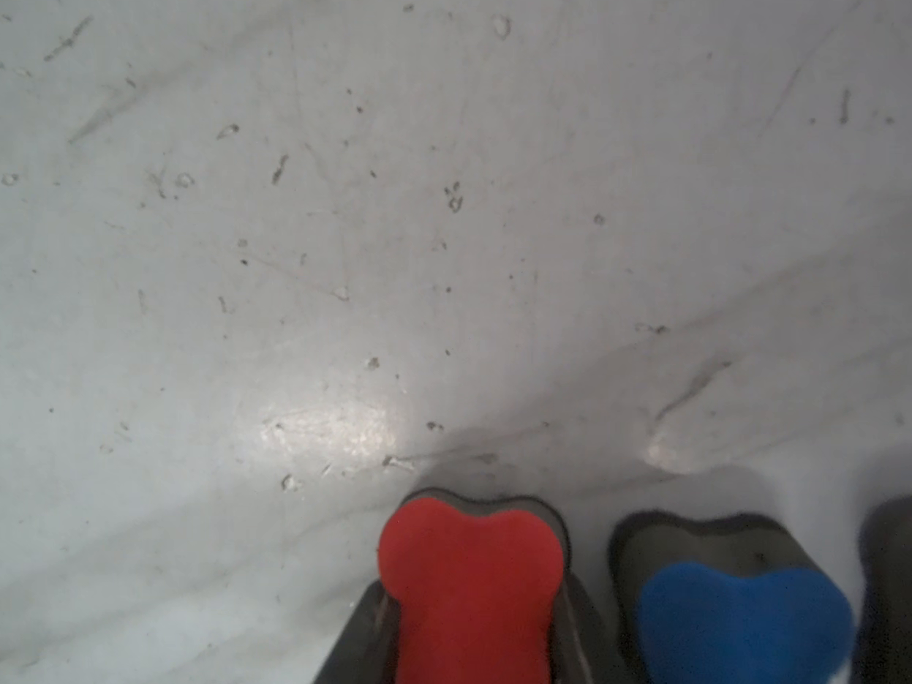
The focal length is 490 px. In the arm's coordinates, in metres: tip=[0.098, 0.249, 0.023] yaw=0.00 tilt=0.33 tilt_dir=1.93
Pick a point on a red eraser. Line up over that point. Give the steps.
Red eraser: at (471, 551)
Where the gripper would land: (475, 603)
Gap right in the picture ≈ 0.000 m
Gap up in the picture ≈ 0.014 m
Picture right, in the arm's axes = (cos(yaw), sin(yaw)) = (cos(0.00), sin(0.00)) = (1.000, 0.000)
Picture up, in the arm's axes = (-sin(yaw), cos(yaw)) = (0.000, 1.000)
Move = gap right · picture right + gap up · picture up = 0.000 · (1.000, 0.000) + 0.014 · (0.000, 1.000) = (0.000, 0.014) m
Goal = tip + move = (0.098, 0.249) + (0.000, 0.014) = (0.098, 0.263) m
Length of the move = √(0.000² + 0.014²) = 0.014 m
Lined up to begin with (within 0.02 m)? 0.014 < 0.02, so yes
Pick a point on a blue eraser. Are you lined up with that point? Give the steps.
Blue eraser: at (738, 628)
Where the gripper would land: (475, 603)
Gap right in the picture ≈ 0.045 m
Gap up in the picture ≈ 0.005 m (as if seen from straight overhead; perspective puts the point's pixel below the landing spot)
Picture right, in the arm's axes = (cos(yaw), sin(yaw)) = (cos(0.00), sin(0.00)) = (1.000, 0.000)
Picture up, in the arm's axes = (-sin(yaw), cos(yaw)) = (0.000, 1.000)
Move = gap right · picture right + gap up · picture up = 0.045 · (1.000, 0.000) + 0.005 · (0.000, 1.000) = (0.045, 0.005) m
Goal = tip + move = (0.098, 0.249) + (0.045, 0.005) = (0.143, 0.254) m
Length of the move = √(0.045² + 0.005²) = 0.045 m
Lined up (within 0.02 m)? 0.045 ≥ 0.02, so no
